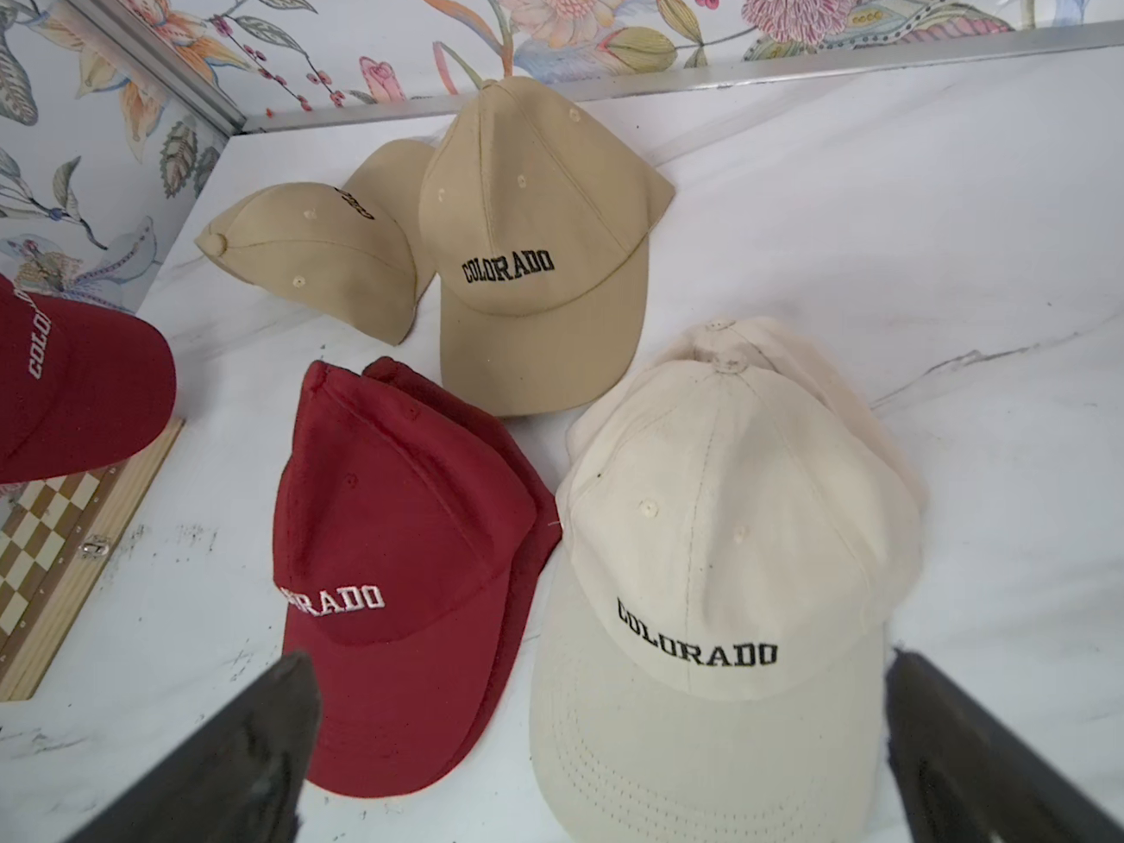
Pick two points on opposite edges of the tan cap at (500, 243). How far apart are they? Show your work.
Physical span ≈ 17.1 cm
Opposite edges: (420, 224), (646, 278)
Span in pixels = √((646 − 420)² + (278 − 224)²) = 232 px
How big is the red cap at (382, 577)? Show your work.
Physical span ≈ 21.2 cm
Opposite edges: (324, 787), (430, 409)
Span in pixels = √((430 − 324)² + (787 − 409)²) = 393 px
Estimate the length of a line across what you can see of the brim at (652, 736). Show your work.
Physical span ≈ 16.8 cm
Opposite edges: (530, 709), (874, 786)
Span in pixels = √((874 − 530)² + (786 − 709)²) = 353 px
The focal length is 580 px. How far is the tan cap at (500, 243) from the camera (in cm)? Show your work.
Distance = focal length × physical span / span in pixels = 580 × 17.1 / 232 = 42.8 cm
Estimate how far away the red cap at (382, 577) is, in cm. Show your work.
Distance = focal length × physical span / span in pixels = 580 × 21.2 / 393 = 31.3 cm
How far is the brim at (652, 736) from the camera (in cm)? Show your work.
Distance = focal length × physical span / span in pixels = 580 × 16.8 / 353 = 27.6 cm
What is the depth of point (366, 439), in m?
0.311
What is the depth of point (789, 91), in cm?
45.6
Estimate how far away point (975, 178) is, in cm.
37.6
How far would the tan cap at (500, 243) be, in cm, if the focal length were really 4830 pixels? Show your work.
Distance = focal length × physical span / span in pixels = 4830 × 17.1 / 232 = 356.0 cm
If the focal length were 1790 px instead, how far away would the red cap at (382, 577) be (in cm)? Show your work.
Distance = focal length × physical span / span in pixels = 1790 × 21.2 / 393 = 96.6 cm
